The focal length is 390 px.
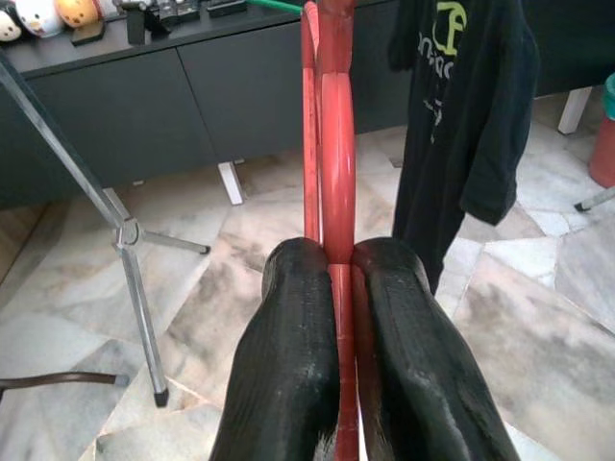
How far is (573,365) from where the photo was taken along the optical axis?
76.9 centimetres

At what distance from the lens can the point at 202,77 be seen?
2.977ft

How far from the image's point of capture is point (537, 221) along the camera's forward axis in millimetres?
1036

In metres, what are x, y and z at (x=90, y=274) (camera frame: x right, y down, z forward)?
(-0.650, 0.131, 1.144)

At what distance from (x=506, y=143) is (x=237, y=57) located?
648 millimetres

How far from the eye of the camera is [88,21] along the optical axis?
3.458 feet

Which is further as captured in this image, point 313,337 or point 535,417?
point 535,417

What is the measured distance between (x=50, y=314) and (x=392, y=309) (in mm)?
1246

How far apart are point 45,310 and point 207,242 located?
46.8 cm

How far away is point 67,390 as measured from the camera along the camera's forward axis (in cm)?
88.4

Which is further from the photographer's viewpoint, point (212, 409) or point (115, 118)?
point (115, 118)

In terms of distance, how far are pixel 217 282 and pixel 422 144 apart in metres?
0.651

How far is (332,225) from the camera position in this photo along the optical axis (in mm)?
95

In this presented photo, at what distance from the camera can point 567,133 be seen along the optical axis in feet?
4.193

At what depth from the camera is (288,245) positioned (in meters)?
0.088

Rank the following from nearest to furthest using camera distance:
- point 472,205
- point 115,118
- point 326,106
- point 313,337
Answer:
point 313,337 < point 326,106 < point 472,205 < point 115,118

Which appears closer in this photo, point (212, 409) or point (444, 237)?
point (444, 237)

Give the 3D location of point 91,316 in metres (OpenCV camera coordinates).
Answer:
(-0.583, 0.229, 1.029)

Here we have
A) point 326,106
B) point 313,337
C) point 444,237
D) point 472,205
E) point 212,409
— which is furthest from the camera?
point 212,409

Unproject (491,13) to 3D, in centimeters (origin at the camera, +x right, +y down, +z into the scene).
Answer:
(20.1, -24.2, 43.7)

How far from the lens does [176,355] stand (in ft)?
2.975

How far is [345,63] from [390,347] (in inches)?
2.83

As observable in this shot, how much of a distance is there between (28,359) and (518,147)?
3.762 ft
